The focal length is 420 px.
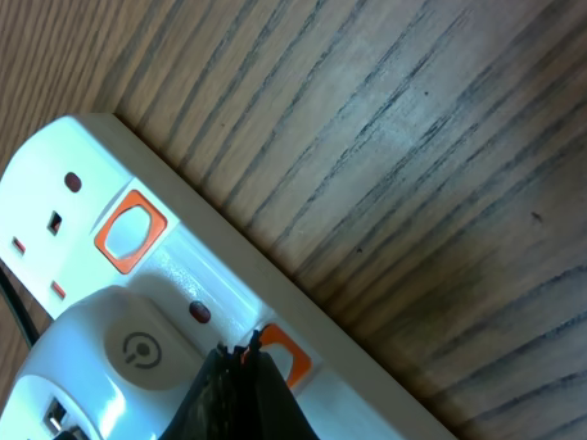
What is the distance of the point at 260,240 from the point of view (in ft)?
0.410

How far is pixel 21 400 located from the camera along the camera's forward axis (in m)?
0.097

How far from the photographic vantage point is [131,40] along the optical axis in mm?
124

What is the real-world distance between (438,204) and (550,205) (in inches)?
0.87

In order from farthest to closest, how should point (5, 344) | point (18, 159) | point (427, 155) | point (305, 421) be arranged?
point (5, 344) → point (18, 159) → point (427, 155) → point (305, 421)

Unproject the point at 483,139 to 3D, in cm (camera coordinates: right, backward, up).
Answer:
(4.2, -9.7, 1.8)

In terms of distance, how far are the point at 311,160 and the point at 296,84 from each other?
2.0 cm

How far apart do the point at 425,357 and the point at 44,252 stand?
0.120 metres

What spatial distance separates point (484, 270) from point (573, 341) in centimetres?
2.4

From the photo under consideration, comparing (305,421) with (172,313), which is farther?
(172,313)

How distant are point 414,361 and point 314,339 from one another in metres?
0.028

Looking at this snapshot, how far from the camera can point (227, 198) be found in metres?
0.126

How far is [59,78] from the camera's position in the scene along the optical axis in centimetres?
13.9

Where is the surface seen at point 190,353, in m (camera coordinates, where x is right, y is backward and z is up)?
(-0.026, -0.103, -0.034)

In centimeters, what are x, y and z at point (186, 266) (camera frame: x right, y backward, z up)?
(-2.9, -11.2, -1.3)

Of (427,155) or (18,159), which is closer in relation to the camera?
(427,155)

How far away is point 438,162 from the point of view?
0.101 m

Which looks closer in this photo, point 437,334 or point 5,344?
point 437,334

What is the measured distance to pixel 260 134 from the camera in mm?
116

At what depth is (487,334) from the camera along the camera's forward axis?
0.353 feet

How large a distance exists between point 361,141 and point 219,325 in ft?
0.200

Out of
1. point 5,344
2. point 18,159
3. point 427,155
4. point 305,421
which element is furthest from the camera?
point 5,344

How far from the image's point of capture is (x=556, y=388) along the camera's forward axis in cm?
10.5
